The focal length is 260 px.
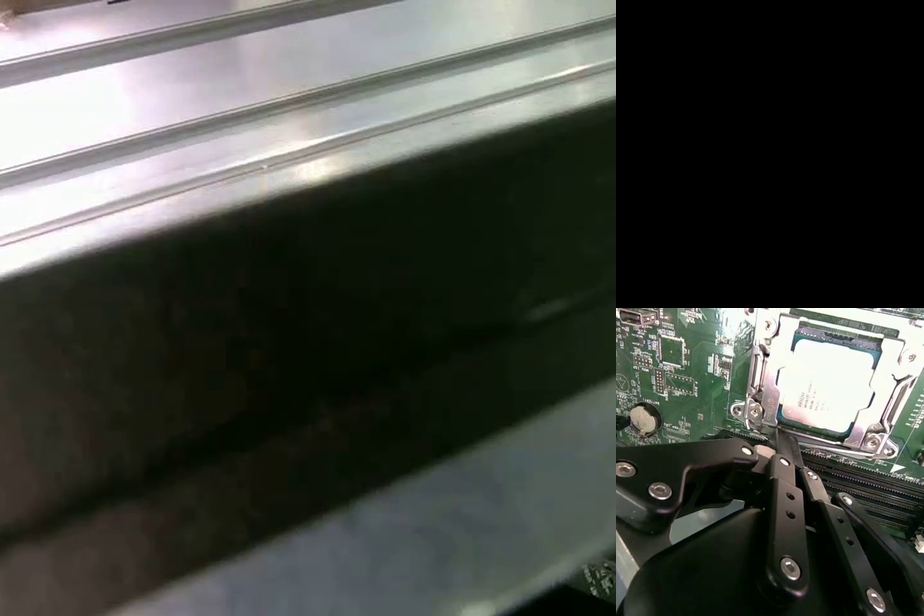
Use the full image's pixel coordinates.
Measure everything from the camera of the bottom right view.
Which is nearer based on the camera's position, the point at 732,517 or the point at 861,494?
the point at 732,517

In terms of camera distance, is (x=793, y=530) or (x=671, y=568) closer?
(x=671, y=568)

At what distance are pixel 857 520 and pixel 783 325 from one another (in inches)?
3.89

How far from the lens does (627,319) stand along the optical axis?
13.5cm

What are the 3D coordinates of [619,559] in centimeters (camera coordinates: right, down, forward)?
(-4.0, 2.6, 6.5)

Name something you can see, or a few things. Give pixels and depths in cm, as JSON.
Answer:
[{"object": "cpu", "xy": [829, 387], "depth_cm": 13.4}]

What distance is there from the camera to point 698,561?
2.47 inches

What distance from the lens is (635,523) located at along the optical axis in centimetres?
6.7

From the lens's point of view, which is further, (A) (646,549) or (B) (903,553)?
(B) (903,553)

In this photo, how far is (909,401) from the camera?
0.442 feet

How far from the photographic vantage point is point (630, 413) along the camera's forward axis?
0.17 metres

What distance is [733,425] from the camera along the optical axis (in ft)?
0.55

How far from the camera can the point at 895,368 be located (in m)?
0.12

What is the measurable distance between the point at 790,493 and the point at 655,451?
0.05m

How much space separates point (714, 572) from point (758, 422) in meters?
0.11

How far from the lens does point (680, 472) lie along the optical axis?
8.1 centimetres

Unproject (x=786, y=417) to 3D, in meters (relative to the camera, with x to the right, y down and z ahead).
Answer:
(0.010, -0.026, 0.149)

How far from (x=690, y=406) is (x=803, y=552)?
0.13m
